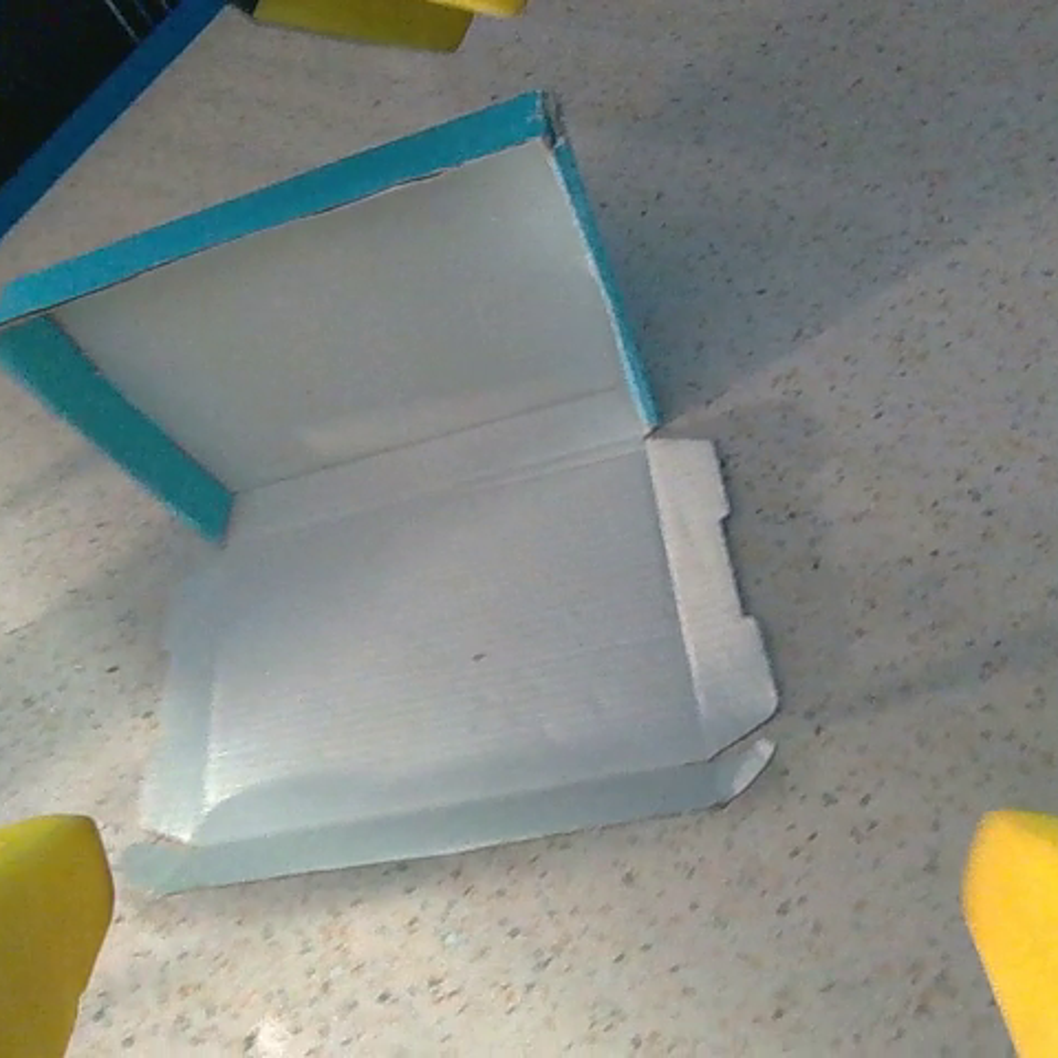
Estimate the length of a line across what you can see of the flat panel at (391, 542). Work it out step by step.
Real size ≈ 21.9 cm
Edges: (291, 180), (475, 847)
Size in pixels = sqrt((475 - 291)^2 + (847 - 180)^2) = 692 px
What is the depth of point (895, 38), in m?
0.40
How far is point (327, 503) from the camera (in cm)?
37.6
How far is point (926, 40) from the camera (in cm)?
39.0
